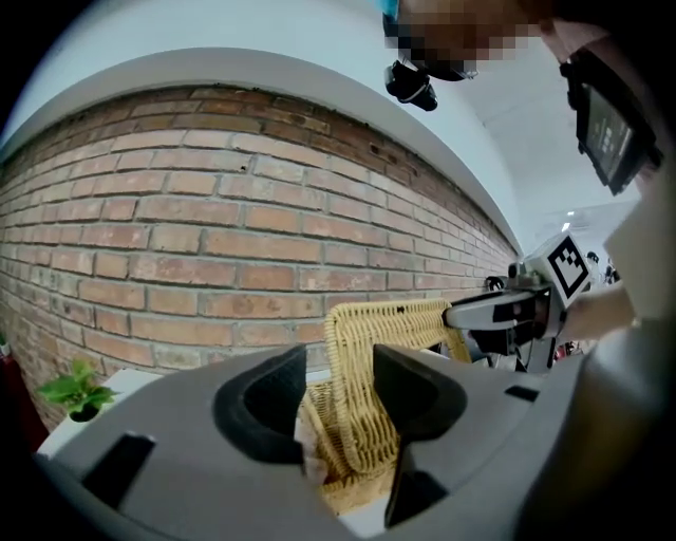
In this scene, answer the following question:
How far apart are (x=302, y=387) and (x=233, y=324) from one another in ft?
0.818

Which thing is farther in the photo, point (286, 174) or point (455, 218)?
point (455, 218)

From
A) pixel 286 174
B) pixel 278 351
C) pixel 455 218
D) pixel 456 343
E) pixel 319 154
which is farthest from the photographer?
pixel 455 218

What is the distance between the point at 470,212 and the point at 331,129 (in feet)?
2.806

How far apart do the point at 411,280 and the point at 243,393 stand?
0.496 metres

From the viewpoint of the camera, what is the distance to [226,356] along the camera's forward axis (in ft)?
0.812

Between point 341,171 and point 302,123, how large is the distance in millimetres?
171

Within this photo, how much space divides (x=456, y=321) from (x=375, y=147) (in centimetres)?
52.1

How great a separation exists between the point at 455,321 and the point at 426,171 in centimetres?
63.6

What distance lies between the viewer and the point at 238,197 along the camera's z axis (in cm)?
26.7

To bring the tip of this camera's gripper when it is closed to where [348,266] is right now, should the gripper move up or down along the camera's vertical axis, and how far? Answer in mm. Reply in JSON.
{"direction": "up", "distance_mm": 60}

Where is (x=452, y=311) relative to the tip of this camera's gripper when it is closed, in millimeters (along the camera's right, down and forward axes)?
(116, -8, 40)

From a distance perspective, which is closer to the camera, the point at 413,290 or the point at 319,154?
the point at 319,154

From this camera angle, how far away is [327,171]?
352 millimetres

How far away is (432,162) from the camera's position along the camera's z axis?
1.613 ft

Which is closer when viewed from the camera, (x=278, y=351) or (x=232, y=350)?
(x=278, y=351)

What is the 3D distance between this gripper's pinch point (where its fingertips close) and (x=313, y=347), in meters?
0.252

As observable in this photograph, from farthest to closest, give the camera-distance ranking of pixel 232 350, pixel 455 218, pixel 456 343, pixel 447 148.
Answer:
pixel 455 218
pixel 447 148
pixel 232 350
pixel 456 343

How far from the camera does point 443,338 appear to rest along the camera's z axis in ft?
0.528

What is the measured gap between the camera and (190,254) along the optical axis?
22.8 cm

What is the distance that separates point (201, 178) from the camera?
0.232 m

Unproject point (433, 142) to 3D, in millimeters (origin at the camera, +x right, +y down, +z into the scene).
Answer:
(307, -414, 390)

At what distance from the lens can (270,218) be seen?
0.296 meters

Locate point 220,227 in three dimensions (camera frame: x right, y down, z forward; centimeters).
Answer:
(-22.1, -7.9, 25.3)

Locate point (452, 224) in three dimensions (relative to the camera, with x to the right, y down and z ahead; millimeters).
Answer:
(507, -201, 610)

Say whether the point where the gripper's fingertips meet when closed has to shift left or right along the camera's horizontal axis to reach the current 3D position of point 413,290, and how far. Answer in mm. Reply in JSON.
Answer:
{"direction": "right", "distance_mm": 226}

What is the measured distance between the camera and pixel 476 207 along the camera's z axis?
30.88 inches
